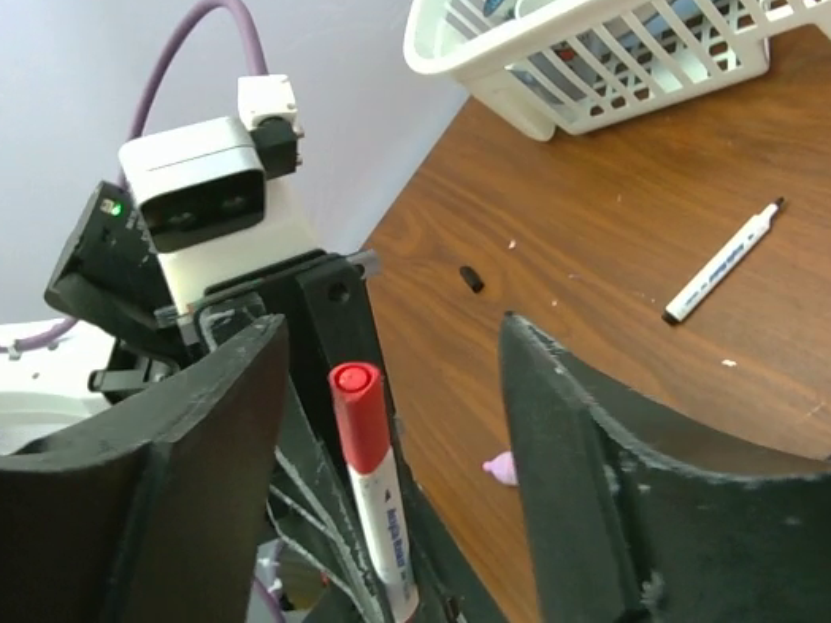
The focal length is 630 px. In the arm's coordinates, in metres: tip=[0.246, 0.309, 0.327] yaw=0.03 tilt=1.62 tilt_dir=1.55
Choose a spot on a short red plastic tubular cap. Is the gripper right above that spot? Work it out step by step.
Short red plastic tubular cap: pixel (357, 384)
Spot straight below the gripper: (824, 593)
Error right in the picture ≈ -0.013 m
Error up in the picture ≈ -0.010 m (as if seen from straight overhead; perspective puts the point's pixel above the landing spot)
Picture right, in the arm's axes = (cos(yaw), sin(yaw)) = (cos(0.03), sin(0.03)) = (1.000, 0.030)
Picture up, in the arm's axes = (-sin(yaw), cos(yaw)) = (-0.030, 1.000)
Move = error right × picture right + error up × picture up = -0.013 × (1.000, 0.030) + (-0.010) × (-0.030, 1.000) = (-0.013, -0.010) m
Goal = tip + move = (0.246, 0.309) + (-0.013, -0.010) = (0.233, 0.299) m
Distance to move = √((-0.013)² + (-0.010)²) = 0.016 m
Lined up (within 0.02 m)? 0.016 < 0.02, so yes
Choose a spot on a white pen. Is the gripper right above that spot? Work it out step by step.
White pen: pixel (723, 262)
Spot straight below the gripper: (824, 593)
Error right in the picture ≈ 0.029 m (as if seen from straight overhead; perspective puts the point's pixel left of the landing spot)
Error up in the picture ≈ 0.195 m
Picture right, in the arm's axes = (cos(yaw), sin(yaw)) = (cos(0.03), sin(0.03)) = (1.000, 0.030)
Picture up, in the arm's axes = (-sin(yaw), cos(yaw)) = (-0.030, 1.000)
Move = error right × picture right + error up × picture up = 0.029 × (1.000, 0.030) + 0.195 × (-0.030, 1.000) = (0.023, 0.196) m
Goal = tip + move = (0.246, 0.309) + (0.023, 0.196) = (0.269, 0.505) m
Distance to move = √(0.023² + 0.196²) = 0.197 m
Lined up (within 0.02 m)? 0.197 ≥ 0.02, so no
